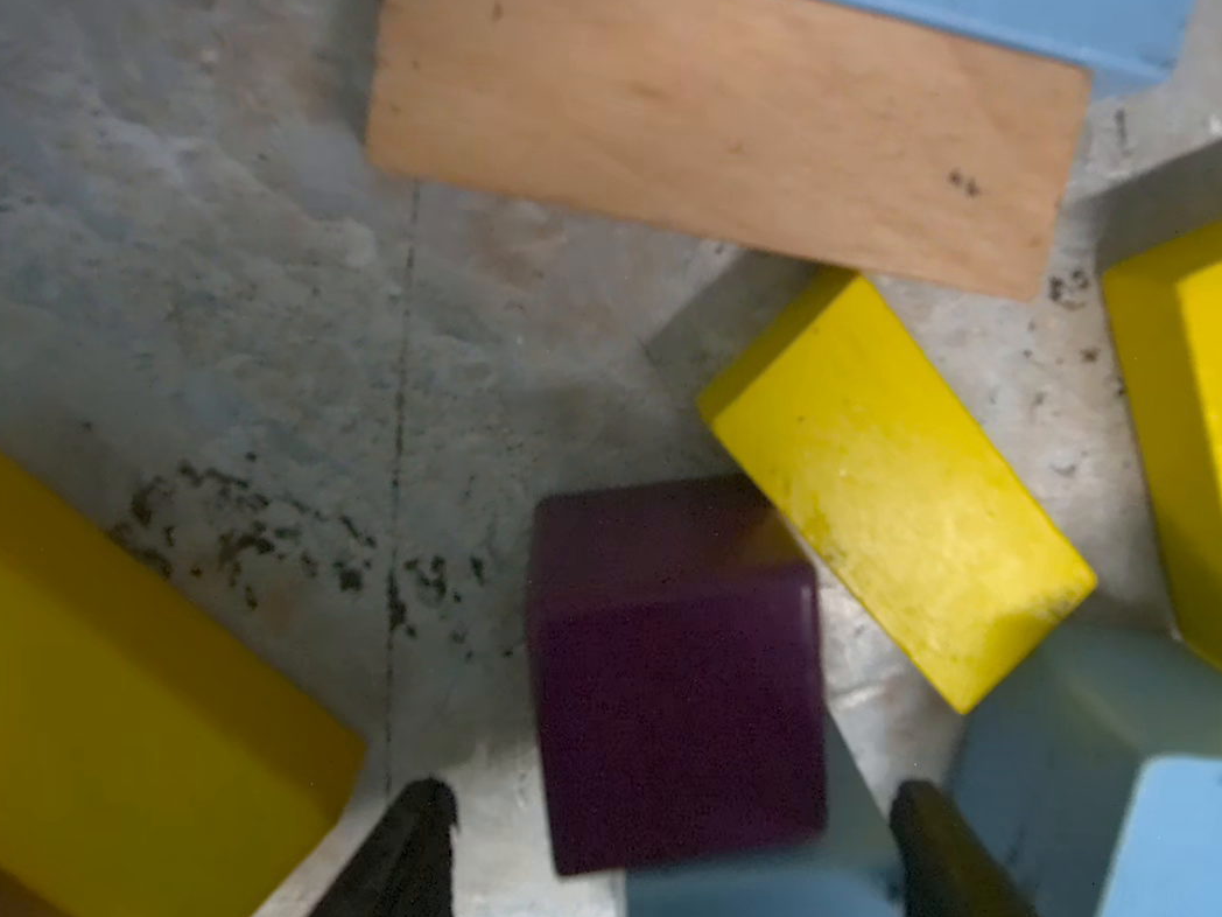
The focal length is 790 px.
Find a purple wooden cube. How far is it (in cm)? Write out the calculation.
Position in the image: (669, 575)
Edges: (535, 688), (818, 656)
Span in pixels = √((818 − 535)² + (688 − 656)²) = 285 px
Physical span ≈ 2.8 cm
Distance from the camera = focal length × physical span / span in pixels = 790 × 2.8 / 285 = 7.8 cm
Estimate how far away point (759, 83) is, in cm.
8.2
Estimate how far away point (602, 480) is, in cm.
10.3
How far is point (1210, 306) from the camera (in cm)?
9.3
